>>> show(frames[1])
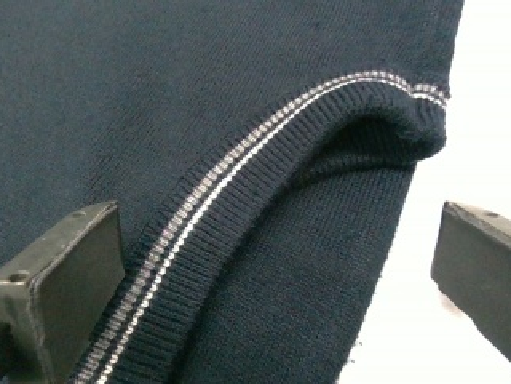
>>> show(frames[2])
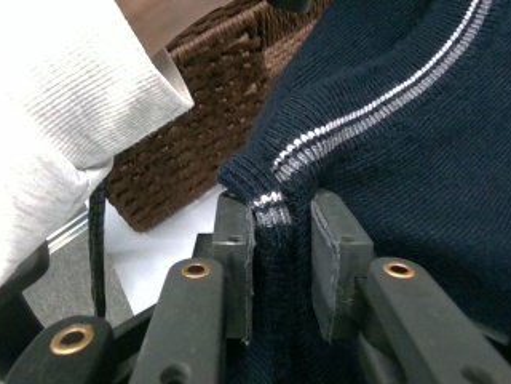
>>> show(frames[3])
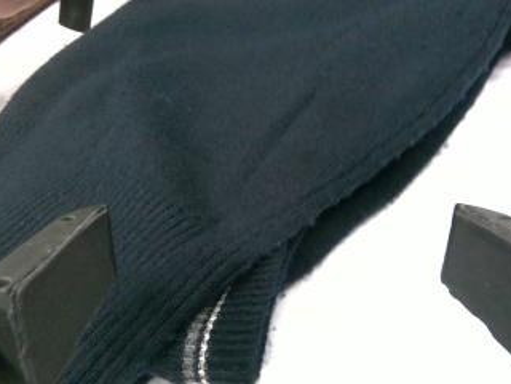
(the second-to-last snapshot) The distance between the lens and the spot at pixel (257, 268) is 9.0cm.
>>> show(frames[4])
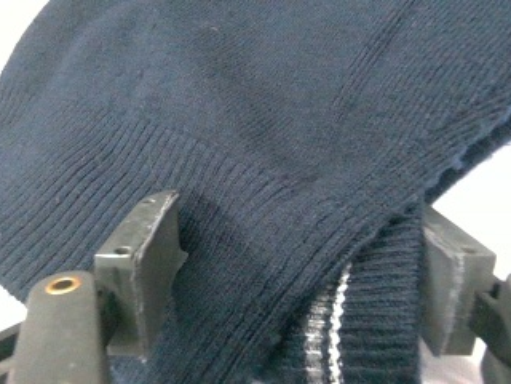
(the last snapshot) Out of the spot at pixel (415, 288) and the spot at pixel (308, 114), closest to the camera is the spot at pixel (415, 288).
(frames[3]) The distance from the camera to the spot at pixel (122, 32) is 23.3cm.
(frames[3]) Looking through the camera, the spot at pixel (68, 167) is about 17.2cm away.
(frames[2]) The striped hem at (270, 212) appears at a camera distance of 9.1cm.
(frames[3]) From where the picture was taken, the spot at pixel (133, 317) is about 10.2cm away.
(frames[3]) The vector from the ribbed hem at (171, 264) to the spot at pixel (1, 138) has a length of 15.2cm.
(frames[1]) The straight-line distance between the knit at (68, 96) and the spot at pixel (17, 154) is 2.9cm.
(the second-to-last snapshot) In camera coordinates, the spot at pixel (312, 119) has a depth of 15.7cm.
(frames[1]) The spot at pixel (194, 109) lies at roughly 11.6cm from the camera.
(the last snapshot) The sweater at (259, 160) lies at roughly 9.4cm from the camera.
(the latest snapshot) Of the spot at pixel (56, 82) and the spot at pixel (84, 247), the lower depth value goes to the spot at pixel (84, 247).
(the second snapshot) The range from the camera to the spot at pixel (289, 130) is 9.7cm.
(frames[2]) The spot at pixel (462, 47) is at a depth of 11.1cm.
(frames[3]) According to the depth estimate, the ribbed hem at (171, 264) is 12.7cm from the camera.
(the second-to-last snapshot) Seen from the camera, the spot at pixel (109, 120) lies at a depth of 18.3cm.
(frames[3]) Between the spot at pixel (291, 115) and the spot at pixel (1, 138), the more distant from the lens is the spot at pixel (1, 138).
